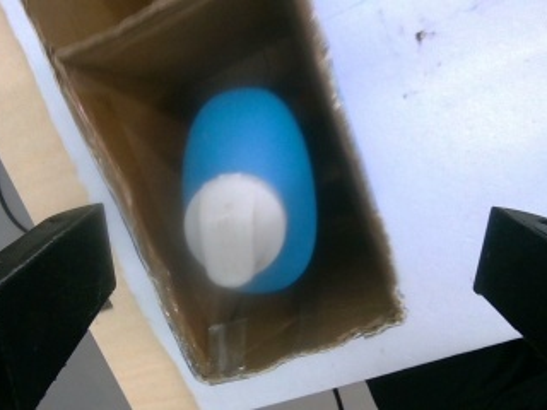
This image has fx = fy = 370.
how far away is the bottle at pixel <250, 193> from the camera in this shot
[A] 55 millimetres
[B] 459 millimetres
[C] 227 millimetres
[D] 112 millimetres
[D]
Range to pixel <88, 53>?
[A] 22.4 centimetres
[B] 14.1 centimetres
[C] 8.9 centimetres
[B]
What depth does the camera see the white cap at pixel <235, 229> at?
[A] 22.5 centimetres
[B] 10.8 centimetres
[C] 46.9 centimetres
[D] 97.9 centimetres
[B]
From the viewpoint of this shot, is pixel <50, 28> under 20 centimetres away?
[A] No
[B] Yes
[B]
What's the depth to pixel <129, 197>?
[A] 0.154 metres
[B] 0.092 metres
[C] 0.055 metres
[A]
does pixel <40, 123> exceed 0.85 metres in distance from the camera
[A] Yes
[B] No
[B]
